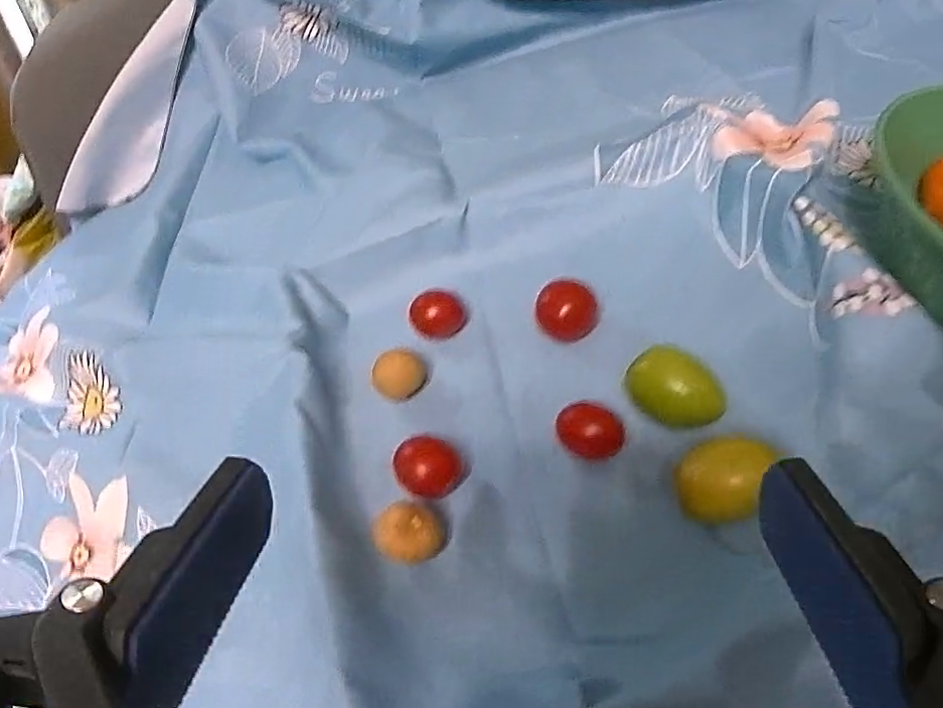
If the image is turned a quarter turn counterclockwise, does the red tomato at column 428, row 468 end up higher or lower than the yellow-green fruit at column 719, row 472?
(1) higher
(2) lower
2
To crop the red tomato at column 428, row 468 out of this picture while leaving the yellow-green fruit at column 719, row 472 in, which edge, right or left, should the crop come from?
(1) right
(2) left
2
